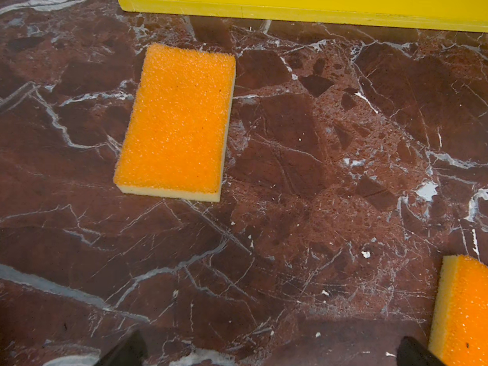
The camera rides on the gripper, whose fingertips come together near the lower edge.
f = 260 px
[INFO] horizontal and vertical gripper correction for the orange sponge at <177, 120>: 6.6 cm to the left; 5.2 cm up
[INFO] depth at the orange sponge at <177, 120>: 19.2 cm
